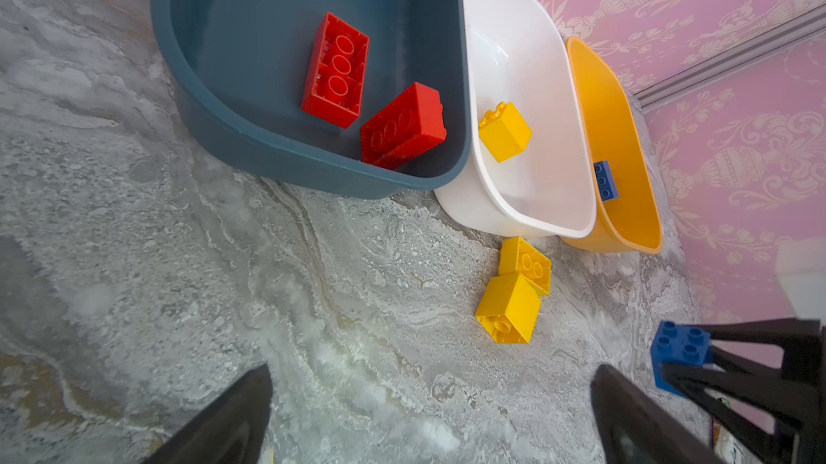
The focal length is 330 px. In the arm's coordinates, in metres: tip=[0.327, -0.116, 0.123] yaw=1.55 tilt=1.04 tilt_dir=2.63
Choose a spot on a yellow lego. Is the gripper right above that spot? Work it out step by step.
Yellow lego: pixel (505, 133)
Spot straight below the gripper: (293, 367)
Offset right in the image ≈ 0.156 m
Offset up in the image ≈ 0.179 m
Image right, in the arm's axes = (cos(yaw), sin(yaw)) = (cos(1.55), sin(1.55)) = (0.021, 1.000)
Image up, in the arm's axes = (-sin(yaw), cos(yaw)) = (-1.000, 0.021)
Move = offset right · image right + offset up · image up = 0.156 · (0.021, 1.000) + 0.179 · (-1.000, 0.021) = (-0.176, 0.160) m
New position = tip + move = (0.327, -0.116) + (-0.176, 0.160) = (0.151, 0.044) m
Length of the move = √((-0.176)² + 0.160²) = 0.238 m
Lined up (within 0.02 m)? 0.238 ≥ 0.02, so no
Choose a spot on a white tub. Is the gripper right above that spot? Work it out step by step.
White tub: pixel (525, 196)
Spot straight below the gripper: (293, 367)
Offset right in the image ≈ 0.215 m
Offset up in the image ≈ 0.143 m
Image right, in the arm's axes = (cos(yaw), sin(yaw)) = (cos(1.55), sin(1.55)) = (0.021, 1.000)
Image up, in the arm's axes = (-sin(yaw), cos(yaw)) = (-1.000, 0.021)
Move = offset right · image right + offset up · image up = 0.215 · (0.021, 1.000) + 0.143 · (-1.000, 0.021) = (-0.138, 0.218) m
New position = tip + move = (0.327, -0.116) + (-0.138, 0.218) = (0.189, 0.102) m
Length of the move = √((-0.138)² + 0.218²) = 0.258 m
Lined up (within 0.02 m)? 0.258 ≥ 0.02, so no
